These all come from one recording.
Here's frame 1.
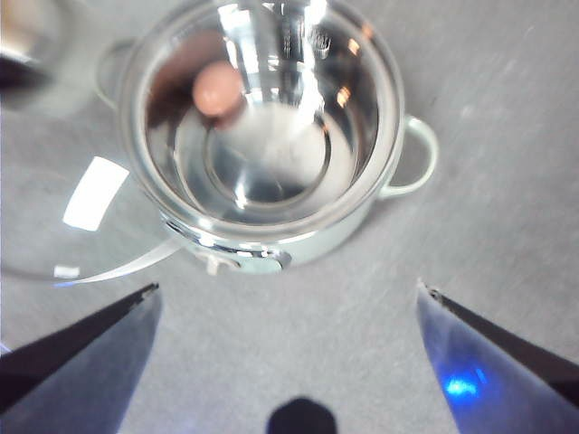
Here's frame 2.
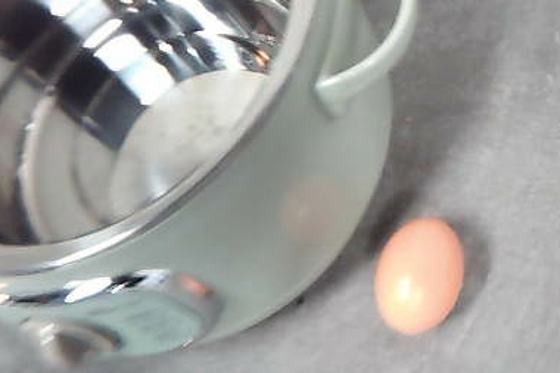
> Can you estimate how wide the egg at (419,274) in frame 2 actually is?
The physical width of the egg at (419,274) in frame 2 comes out to 1.7 inches.
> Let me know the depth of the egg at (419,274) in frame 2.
The camera depth at the egg at (419,274) in frame 2 is 12.4 inches.
